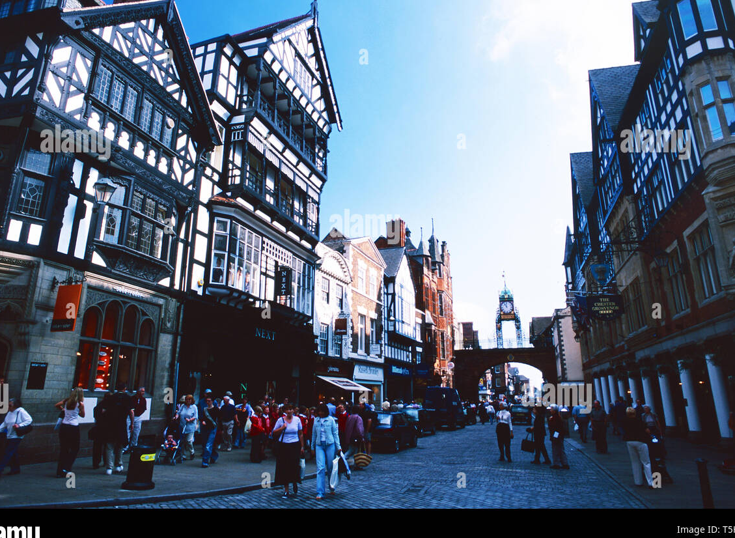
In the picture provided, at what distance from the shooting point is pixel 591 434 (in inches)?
1106

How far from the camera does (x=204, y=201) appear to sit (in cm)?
1757

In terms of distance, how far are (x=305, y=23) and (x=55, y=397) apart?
834 inches

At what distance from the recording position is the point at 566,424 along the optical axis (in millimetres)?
30954

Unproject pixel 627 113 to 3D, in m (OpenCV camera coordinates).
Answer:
(12.68, -7.62, 22.00)

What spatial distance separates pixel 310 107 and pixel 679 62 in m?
16.9

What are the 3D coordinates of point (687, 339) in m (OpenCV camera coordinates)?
(11.79, 2.58, 16.86)

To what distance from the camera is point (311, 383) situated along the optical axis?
2446 centimetres

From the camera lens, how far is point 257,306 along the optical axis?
19170 mm

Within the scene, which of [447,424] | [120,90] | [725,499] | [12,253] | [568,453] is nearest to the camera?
[725,499]

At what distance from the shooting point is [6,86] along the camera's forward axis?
38.6ft

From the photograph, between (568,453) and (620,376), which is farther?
(620,376)

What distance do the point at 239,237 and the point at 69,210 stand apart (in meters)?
7.04

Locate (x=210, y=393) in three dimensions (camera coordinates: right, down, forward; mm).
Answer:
(-5511, 4364, 15938)

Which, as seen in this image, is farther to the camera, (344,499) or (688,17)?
(688,17)

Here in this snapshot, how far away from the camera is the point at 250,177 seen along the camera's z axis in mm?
19882

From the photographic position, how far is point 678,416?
767 inches

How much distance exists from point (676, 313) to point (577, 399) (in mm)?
22560

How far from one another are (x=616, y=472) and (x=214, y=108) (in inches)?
737

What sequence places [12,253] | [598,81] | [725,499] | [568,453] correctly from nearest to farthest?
[725,499]
[12,253]
[568,453]
[598,81]

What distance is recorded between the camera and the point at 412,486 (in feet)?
33.2

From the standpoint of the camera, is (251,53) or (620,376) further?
(620,376)

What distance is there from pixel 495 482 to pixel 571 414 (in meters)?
26.5
